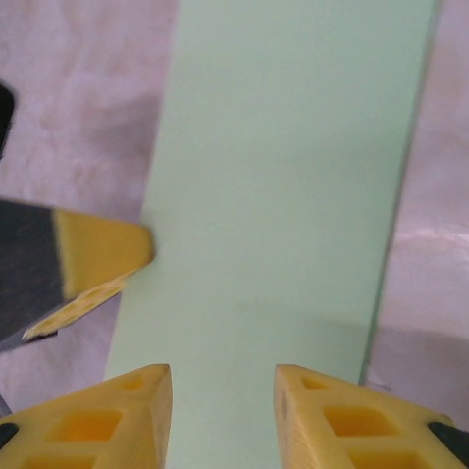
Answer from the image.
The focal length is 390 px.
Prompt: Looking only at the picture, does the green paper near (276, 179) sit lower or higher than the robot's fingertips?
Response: Higher

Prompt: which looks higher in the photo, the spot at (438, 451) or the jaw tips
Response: The jaw tips

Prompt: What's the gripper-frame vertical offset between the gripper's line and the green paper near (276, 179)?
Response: Up 2.4 cm

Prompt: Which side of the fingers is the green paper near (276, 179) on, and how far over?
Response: Right 2.3 cm

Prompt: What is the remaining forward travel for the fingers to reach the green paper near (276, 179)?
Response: About 8.8 cm

